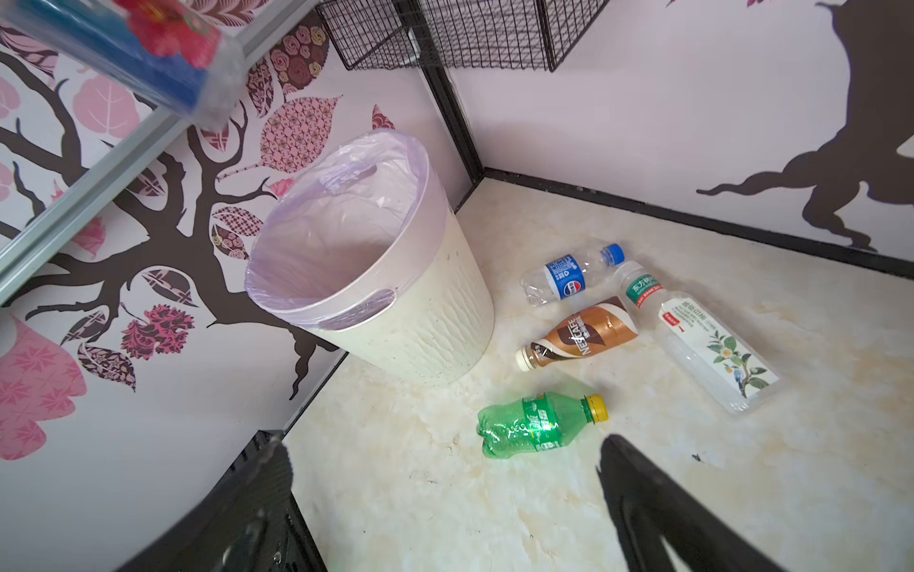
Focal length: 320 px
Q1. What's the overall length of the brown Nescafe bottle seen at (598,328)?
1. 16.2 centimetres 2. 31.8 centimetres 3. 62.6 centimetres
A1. 1

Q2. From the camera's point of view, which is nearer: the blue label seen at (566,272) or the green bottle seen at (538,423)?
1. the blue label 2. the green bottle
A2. 2

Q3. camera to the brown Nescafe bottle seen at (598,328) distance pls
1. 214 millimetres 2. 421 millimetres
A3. 2

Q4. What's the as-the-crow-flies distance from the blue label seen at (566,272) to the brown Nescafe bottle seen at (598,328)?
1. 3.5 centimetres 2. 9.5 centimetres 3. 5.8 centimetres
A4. 2

